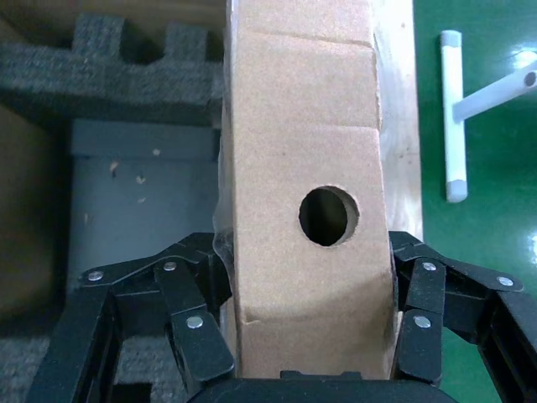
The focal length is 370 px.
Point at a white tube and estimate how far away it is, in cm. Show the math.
Pixel: (450, 37)
Opposite edges: (450, 30), (457, 201)
Size in pixels = √((457 - 450)² + (201 - 30)²) = 171 px
Actual size ≈ 55.0 cm
Distance from the camera = focal length × actual size / size in pixels = 370 × 55.0 / 171 = 119.0 cm
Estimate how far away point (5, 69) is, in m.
0.331
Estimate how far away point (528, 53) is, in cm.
123.2
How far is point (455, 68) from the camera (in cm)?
116.4
